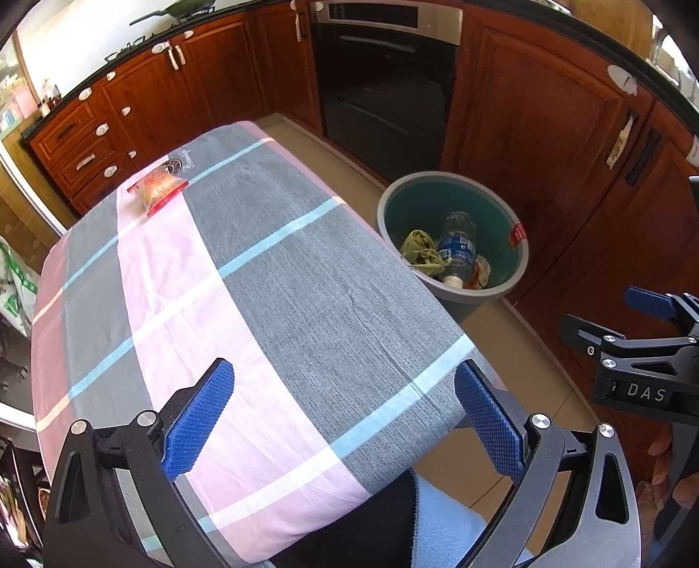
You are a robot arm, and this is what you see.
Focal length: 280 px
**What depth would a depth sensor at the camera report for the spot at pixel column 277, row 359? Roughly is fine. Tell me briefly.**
Approximately 222 mm.

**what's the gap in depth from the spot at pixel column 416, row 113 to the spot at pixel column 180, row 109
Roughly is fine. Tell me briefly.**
356 mm, approximately.

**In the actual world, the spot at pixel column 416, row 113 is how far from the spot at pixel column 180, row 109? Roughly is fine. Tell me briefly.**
The distance is about 1115 mm.

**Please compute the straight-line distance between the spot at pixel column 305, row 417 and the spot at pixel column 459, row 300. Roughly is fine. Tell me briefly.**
220 mm or so.

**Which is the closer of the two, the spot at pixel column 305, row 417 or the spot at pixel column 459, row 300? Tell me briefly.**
The spot at pixel column 305, row 417, I think.

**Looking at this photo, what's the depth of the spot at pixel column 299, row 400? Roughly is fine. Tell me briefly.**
It's roughly 205 mm from the lens.

